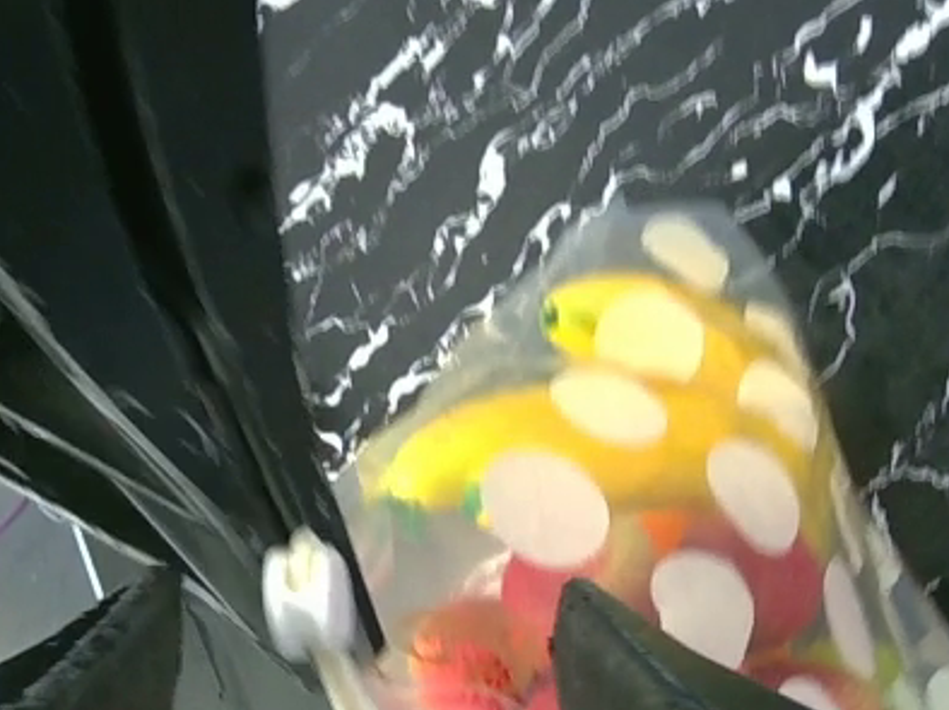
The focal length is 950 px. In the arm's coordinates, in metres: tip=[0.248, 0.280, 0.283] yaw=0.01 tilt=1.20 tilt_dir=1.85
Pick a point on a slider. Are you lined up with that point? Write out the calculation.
Slider: at (307, 593)
Going straight down, the gripper lands at: (357, 590)
Gap right in the picture ≈ -0.005 m
Gap up in the picture ≈ -0.001 m
Picture right, in the arm's axes = (cos(yaw), sin(yaw)) = (cos(0.01), sin(0.01)) = (1.000, 0.010)
Picture up, in the arm's axes = (-sin(yaw), cos(yaw)) = (-0.010, 1.000)
Move = gap right · picture right + gap up · picture up = -0.005 · (1.000, 0.010) + (-0.001) · (-0.010, 1.000) = (-0.005, -0.001) m
New position = tip + move = (0.248, 0.280) + (-0.005, -0.001) = (0.243, 0.279) m
Length of the move = √((-0.005)² + (-0.001)²) = 0.005 m
Lined up (within 0.02 m)? 0.005 < 0.02, so yes
